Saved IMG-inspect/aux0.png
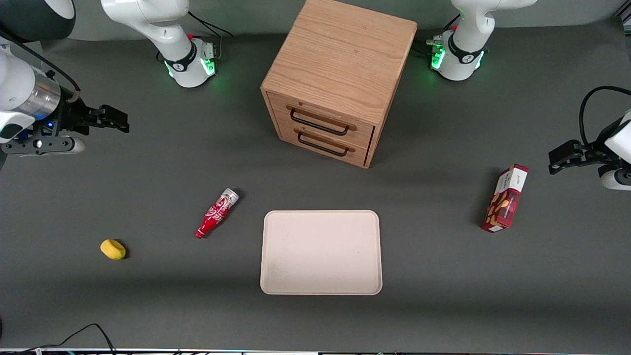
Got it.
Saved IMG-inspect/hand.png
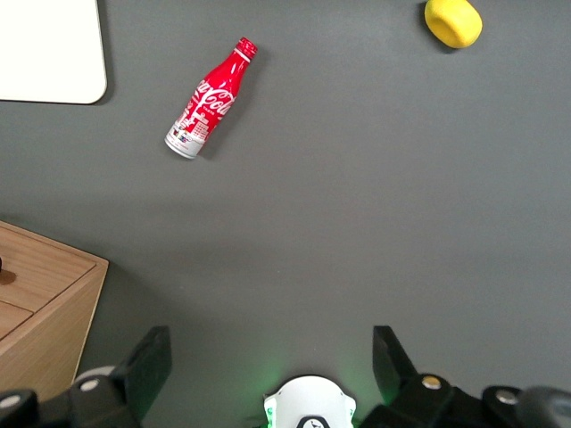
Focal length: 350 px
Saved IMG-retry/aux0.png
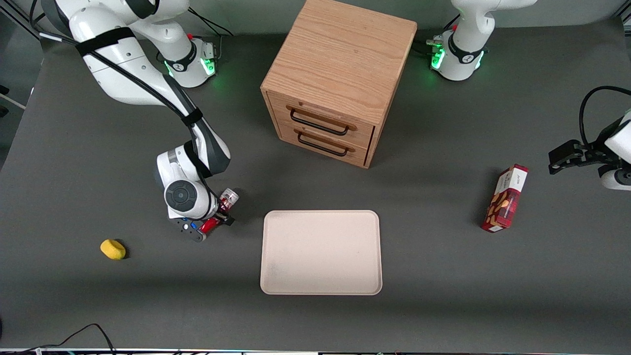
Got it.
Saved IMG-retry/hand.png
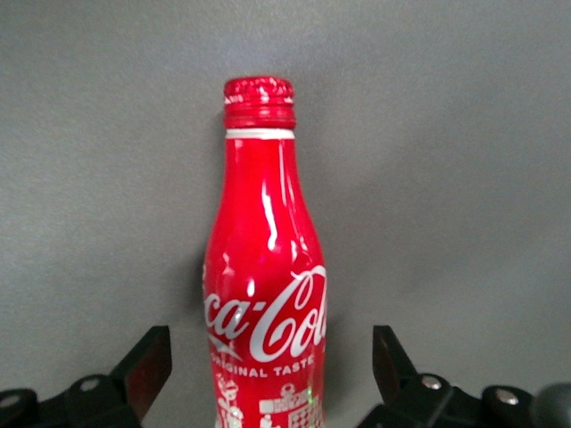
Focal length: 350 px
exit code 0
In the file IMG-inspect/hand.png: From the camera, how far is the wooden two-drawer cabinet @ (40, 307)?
Close to 0.446 meters.
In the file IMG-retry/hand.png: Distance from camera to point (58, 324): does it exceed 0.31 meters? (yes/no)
no
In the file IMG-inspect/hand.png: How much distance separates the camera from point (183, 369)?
0.682 meters, roughly.
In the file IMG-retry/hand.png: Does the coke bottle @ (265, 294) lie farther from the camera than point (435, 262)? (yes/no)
no
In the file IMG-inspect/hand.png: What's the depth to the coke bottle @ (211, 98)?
Looks like 0.474 meters.
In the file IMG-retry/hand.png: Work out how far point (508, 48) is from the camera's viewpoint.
Roughly 0.175 meters.
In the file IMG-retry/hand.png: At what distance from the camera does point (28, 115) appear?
Roughly 0.141 meters from the viewpoint.
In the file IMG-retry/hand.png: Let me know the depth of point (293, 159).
It's 0.133 meters away.
